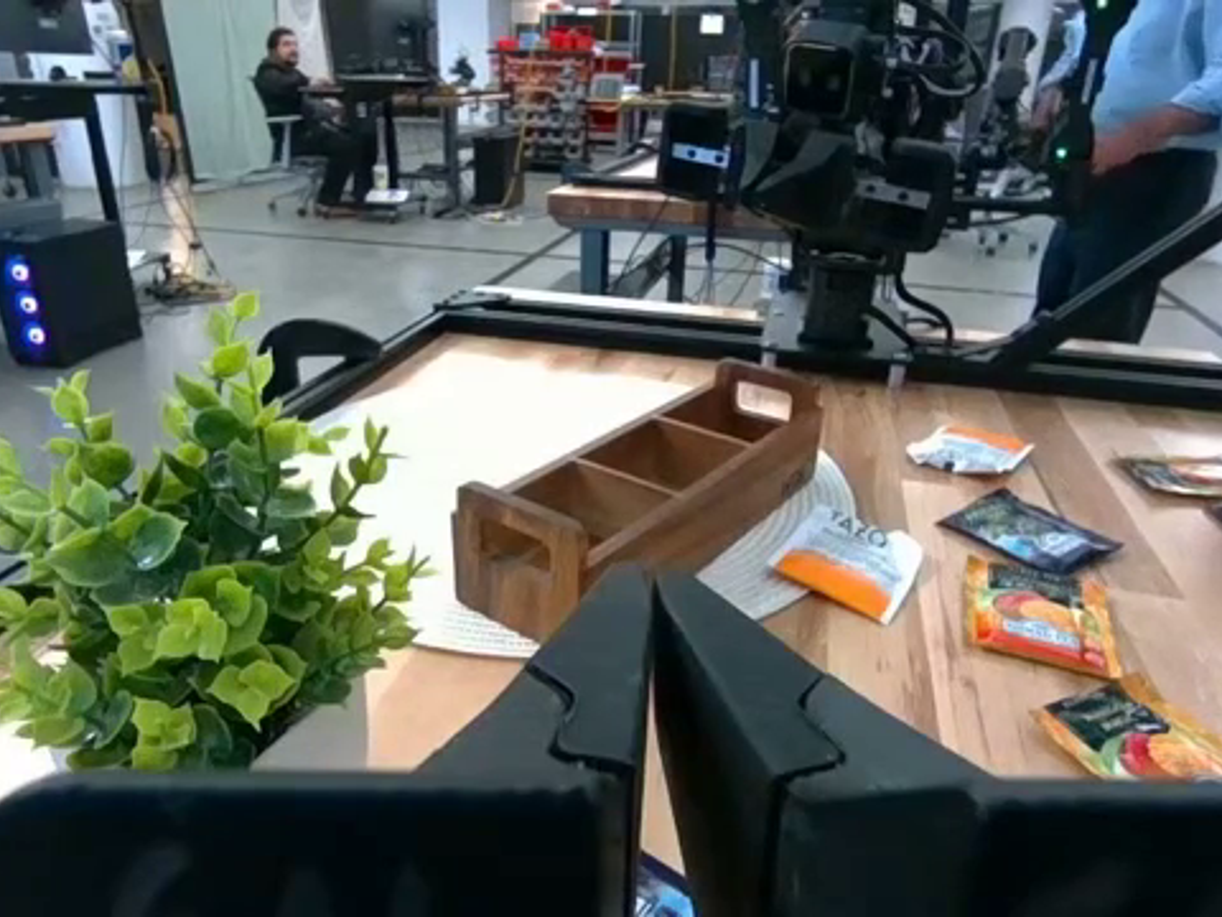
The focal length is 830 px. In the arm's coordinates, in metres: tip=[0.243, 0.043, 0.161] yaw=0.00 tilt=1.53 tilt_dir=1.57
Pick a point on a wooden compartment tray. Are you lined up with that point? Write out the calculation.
Wooden compartment tray: at (650, 497)
Going straight down, the gripper lands: below the image
Gap right in the image ≈ 0.022 m
Gap up in the image ≈ 0.278 m
Image right, in the arm's axes = (cos(yaw), sin(yaw)) = (cos(0.00), sin(0.00)) = (1.000, 0.000)
Image up, in the arm's axes = (-sin(yaw), cos(yaw)) = (0.000, 1.000)
Move = gap right · image right + gap up · image up = 0.022 · (1.000, 0.000) + 0.278 · (0.000, 1.000) = (0.022, 0.278) m
Goal = tip + move = (0.243, 0.043) + (0.022, 0.278) = (0.265, 0.321) m
Length of the move = √(0.022² + 0.278²) = 0.279 m
Lined up (within 0.02 m)? 0.279 ≥ 0.02, so no
